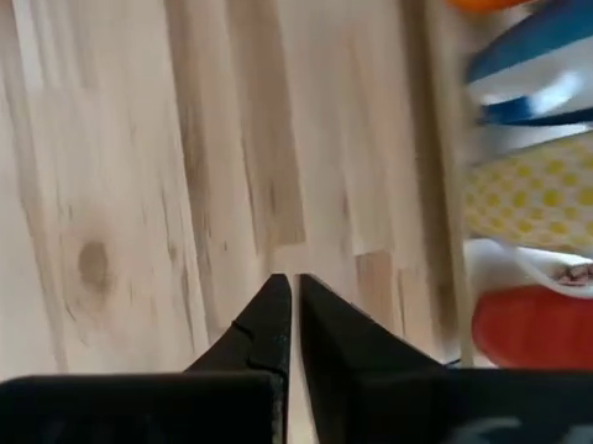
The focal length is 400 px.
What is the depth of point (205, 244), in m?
0.276
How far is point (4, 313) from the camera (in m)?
0.225
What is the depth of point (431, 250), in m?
0.368
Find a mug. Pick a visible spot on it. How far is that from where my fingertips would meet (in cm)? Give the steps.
Where the fingertips would meet: at (299, 292), depth ≈ 10.9 cm
Mug: at (555, 197), depth ≈ 24.7 cm
Ahead = object depth − fingertip depth = 24.7 − 10.9 = 13.8 cm
Right of the fingertips ≈ 17.3 cm
Down from the fingertips ≈ -3.5 cm
Total distance = √(ahead² + right² + down²) = √(13.8² + 17.3² + (-3.5)²) = 22.4 cm
